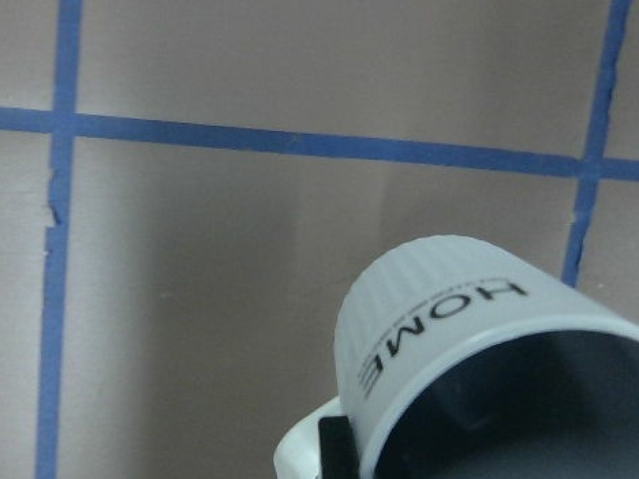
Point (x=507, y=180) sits 29.5 cm from the camera.
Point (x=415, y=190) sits 29.2 cm from the camera.
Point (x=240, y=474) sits 31.0 cm from the camera.
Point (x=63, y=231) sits 28.1 cm from the camera.
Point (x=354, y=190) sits 29.0 cm from the camera.
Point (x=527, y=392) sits 22.8 cm from the camera.
